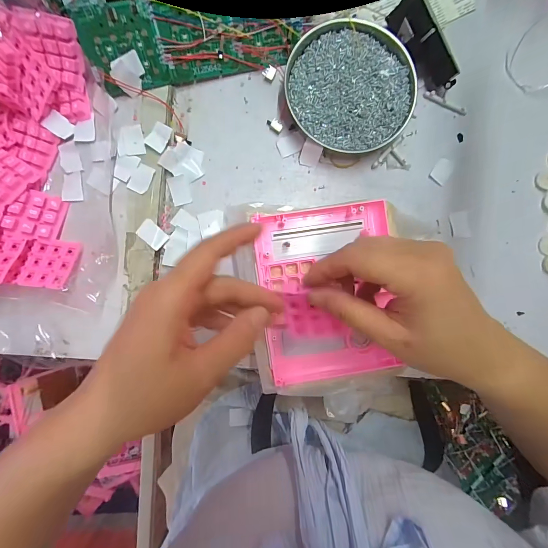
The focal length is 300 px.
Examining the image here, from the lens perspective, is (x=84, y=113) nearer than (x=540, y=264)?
Yes

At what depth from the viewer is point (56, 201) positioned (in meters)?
0.30

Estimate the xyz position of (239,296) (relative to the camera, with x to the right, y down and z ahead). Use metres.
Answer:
(-0.024, 0.016, 0.210)

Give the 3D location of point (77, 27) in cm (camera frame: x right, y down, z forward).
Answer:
(-17.9, -22.4, 27.3)

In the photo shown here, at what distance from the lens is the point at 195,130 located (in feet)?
1.06

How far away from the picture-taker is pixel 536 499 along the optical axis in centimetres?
25.7

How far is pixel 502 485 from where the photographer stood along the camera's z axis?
600 mm

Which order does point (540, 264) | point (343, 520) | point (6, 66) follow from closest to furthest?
point (343, 520) < point (6, 66) < point (540, 264)

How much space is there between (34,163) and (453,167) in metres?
0.45

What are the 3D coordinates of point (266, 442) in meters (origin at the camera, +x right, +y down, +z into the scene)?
(-0.009, 0.184, 0.329)

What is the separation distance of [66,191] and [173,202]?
0.349 feet

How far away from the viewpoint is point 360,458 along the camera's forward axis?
272 mm

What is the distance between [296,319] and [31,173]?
11.45 inches

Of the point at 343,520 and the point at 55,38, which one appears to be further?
the point at 55,38

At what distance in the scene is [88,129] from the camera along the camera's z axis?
30.9cm

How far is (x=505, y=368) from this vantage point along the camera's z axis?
18.7 centimetres

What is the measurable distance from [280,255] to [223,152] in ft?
0.43

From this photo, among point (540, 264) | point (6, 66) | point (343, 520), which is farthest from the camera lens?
point (540, 264)

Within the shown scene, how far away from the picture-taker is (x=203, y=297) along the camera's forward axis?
0.19 metres

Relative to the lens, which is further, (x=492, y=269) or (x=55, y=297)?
(x=492, y=269)

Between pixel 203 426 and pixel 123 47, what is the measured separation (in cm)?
42.6

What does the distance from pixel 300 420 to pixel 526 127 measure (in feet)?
1.35

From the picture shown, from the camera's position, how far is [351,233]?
0.30 metres
